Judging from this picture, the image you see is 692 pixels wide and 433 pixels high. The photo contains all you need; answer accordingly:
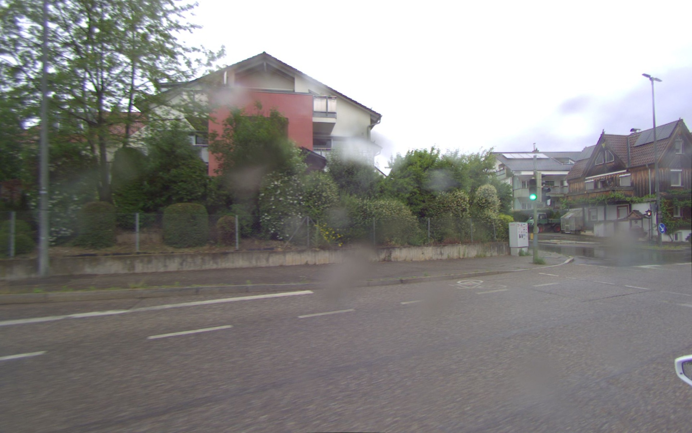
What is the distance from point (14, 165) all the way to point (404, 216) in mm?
11941

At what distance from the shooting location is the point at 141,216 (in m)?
10.3

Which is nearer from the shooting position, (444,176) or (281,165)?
(281,165)

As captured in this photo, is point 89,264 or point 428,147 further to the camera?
point 428,147

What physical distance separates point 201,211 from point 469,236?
10.7 metres

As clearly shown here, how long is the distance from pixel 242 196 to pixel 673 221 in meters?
35.2

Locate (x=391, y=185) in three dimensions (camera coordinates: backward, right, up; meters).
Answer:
(-15.06, 1.84, 1.38)

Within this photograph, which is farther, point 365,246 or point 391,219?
point 391,219

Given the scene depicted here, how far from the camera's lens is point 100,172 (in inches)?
425

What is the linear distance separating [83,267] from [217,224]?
10.9 ft

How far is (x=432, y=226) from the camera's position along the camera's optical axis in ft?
47.2

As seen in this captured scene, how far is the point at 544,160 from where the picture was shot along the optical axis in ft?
160

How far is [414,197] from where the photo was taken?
580 inches

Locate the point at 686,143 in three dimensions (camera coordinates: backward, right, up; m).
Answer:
(-30.27, 28.80, 6.21)

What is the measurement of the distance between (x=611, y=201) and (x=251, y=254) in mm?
35931

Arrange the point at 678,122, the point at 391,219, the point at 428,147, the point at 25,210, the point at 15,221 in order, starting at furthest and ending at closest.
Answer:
the point at 678,122
the point at 428,147
the point at 391,219
the point at 25,210
the point at 15,221

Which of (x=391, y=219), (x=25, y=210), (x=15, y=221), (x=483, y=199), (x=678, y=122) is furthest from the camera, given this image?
(x=678, y=122)

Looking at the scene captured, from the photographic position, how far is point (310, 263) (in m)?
11.1

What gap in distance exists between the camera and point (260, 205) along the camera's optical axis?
36.4 ft

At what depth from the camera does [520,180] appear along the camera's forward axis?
159ft

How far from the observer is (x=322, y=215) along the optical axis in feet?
39.5

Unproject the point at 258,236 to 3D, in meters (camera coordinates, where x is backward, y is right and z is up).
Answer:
(-11.35, -2.90, -0.54)

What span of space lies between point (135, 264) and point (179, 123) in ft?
12.9
